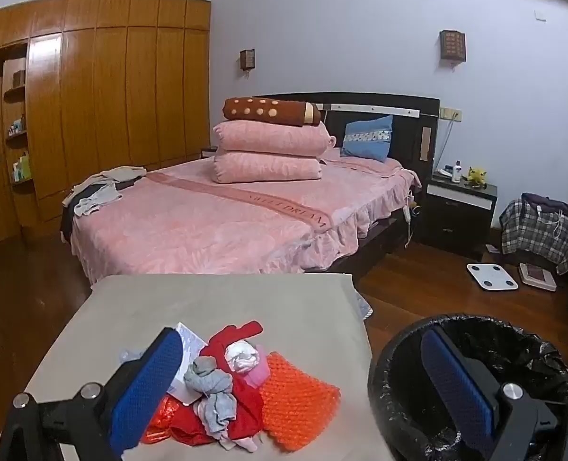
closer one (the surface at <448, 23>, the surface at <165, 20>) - the surface at <448, 23>
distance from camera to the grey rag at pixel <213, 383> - 0.27 m
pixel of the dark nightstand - <459, 211>
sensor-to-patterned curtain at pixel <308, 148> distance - not found
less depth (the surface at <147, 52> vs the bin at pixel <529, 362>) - the bin at pixel <529, 362>
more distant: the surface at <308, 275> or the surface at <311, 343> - the surface at <308, 275>
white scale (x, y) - <492, 277>
